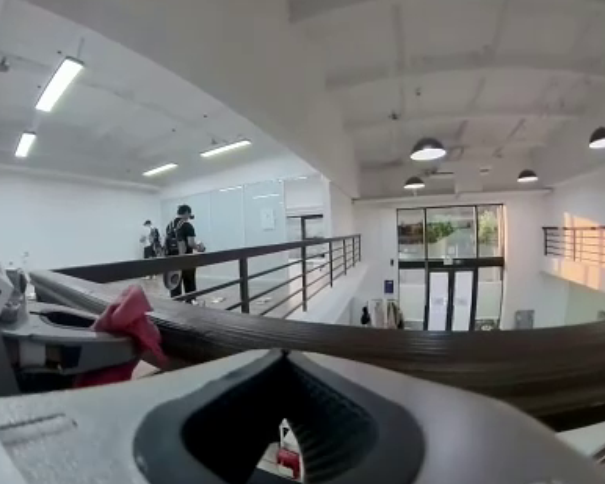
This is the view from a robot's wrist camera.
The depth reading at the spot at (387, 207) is 7.17 meters.
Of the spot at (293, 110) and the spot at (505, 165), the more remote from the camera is the spot at (505, 165).
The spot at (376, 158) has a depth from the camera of 6.63 meters.
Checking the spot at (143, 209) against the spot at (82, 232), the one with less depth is the spot at (82, 232).
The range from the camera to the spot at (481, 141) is 5.09 meters.
